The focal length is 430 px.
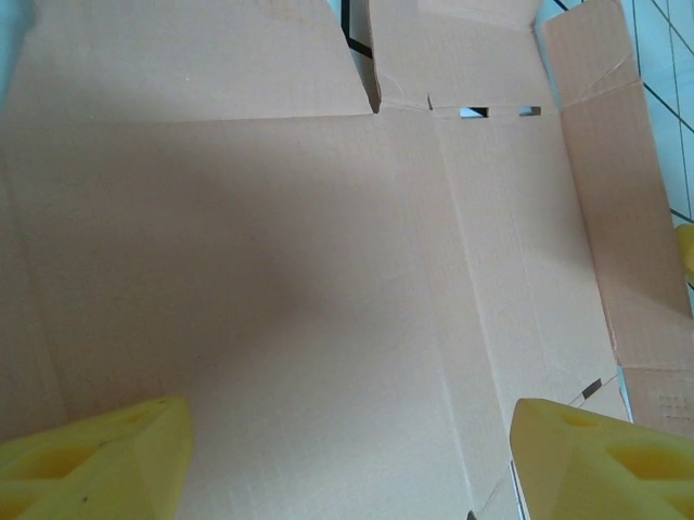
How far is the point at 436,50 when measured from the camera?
0.18 m

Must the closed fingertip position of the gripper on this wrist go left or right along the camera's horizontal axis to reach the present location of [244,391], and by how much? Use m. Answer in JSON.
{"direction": "left", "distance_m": 0.027}

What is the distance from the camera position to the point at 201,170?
0.11 m

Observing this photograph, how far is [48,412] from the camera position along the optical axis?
0.09 metres

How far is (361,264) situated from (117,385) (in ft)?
0.25

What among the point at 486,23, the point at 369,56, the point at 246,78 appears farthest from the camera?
the point at 486,23

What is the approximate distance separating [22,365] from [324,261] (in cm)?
7.7

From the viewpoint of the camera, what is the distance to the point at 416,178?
0.529 feet

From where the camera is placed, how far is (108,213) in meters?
0.10

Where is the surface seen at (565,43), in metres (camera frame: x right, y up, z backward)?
(0.120, 0.119, -0.230)

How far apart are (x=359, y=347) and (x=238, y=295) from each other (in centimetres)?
4.4

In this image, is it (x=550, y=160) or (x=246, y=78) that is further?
(x=550, y=160)

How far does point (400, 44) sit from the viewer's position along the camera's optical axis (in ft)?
0.54

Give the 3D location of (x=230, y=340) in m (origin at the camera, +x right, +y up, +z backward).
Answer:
(-0.029, -0.020, -0.109)

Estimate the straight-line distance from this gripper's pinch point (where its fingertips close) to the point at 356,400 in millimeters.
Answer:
39

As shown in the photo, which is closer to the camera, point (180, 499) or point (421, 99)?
point (180, 499)

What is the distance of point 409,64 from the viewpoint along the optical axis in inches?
6.54

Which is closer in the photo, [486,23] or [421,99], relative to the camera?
[421,99]

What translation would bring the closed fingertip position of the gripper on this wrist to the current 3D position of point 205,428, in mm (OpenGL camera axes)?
(-35, -6, -9)

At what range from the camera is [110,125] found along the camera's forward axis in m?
0.10

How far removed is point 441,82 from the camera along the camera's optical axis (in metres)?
0.18

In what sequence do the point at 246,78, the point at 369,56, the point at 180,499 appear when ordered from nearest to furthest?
1. the point at 180,499
2. the point at 246,78
3. the point at 369,56

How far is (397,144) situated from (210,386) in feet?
0.34

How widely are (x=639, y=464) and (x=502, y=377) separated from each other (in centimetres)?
11.1

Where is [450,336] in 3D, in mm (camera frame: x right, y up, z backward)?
(40, -28, -162)

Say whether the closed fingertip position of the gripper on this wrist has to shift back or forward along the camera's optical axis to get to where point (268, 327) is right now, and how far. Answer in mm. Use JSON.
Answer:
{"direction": "forward", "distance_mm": 23}

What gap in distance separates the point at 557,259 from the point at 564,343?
43mm
